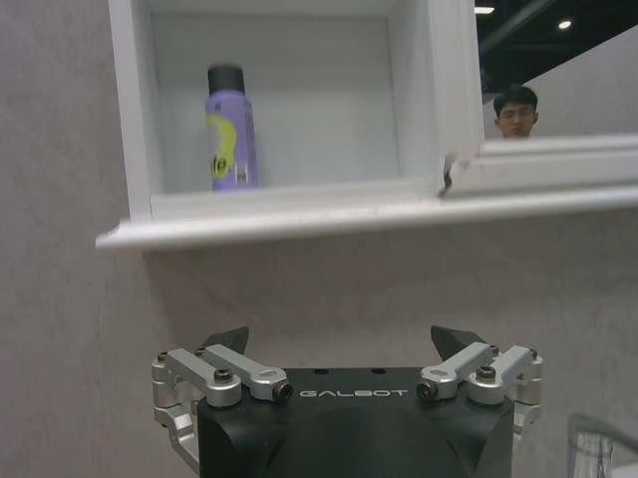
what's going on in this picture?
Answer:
a black and silver robot gripper is in front of a grey wall, below a white cabinet with a purple bottle in it and a mirror showing a person's face.
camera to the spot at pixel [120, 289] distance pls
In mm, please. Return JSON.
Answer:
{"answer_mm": 418}
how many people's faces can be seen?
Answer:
there's one face visible.
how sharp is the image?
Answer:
a bit soft and blurry
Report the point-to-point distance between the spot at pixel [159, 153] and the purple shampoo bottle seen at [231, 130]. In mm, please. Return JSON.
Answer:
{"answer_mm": 85}
